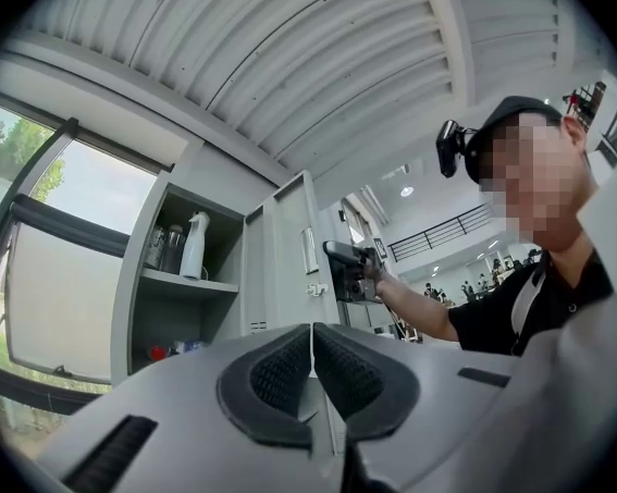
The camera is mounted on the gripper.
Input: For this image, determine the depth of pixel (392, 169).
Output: 139.1 cm
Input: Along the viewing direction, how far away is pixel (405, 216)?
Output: 620.1 cm
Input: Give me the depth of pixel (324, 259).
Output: 27.3 cm
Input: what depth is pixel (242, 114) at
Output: 103.3 cm
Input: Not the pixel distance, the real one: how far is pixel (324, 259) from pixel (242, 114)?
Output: 140.7 cm
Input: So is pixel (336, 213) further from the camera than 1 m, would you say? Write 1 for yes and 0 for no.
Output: 1
